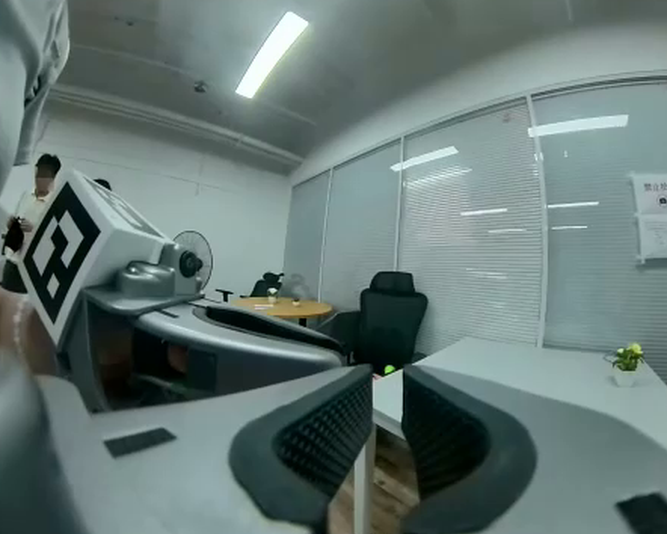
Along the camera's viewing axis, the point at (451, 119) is 1.39 m out.
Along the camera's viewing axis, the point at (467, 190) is 1.31 m out.
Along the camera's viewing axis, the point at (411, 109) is 1.71 m out.
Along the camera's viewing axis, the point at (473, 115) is 1.26 m out.
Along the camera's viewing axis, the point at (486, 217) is 1.20 m out.
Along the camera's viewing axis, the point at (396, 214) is 1.80 m out.
